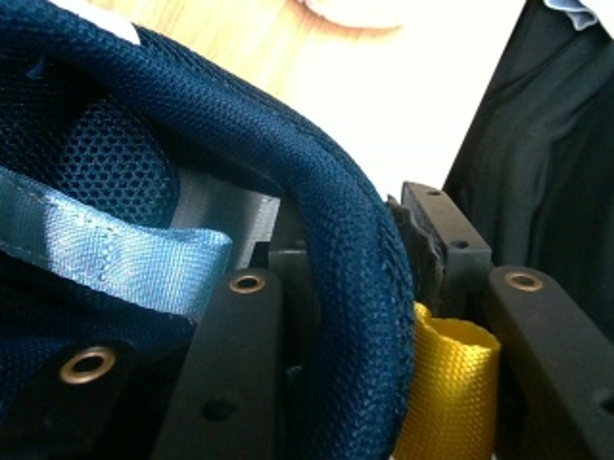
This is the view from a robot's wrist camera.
**Point to the padded navy heel collar, then give the depth in inches. Not visible? Then just say not visible.**
column 338, row 230, 3.1 inches

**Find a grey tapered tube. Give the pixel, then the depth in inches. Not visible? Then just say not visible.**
not visible

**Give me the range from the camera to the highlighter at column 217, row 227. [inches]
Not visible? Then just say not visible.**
not visible

